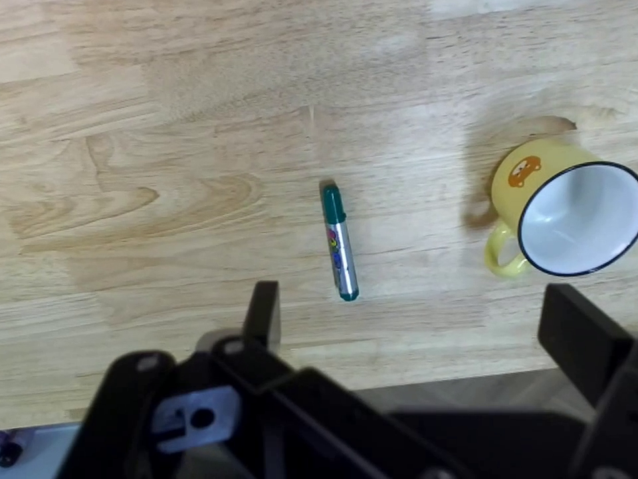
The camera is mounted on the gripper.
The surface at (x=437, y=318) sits 20.1 in from the camera.
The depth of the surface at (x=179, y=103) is 15.9 in.
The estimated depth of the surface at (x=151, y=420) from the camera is 3.7 in.
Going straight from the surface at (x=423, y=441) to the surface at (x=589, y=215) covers 16.1 in.
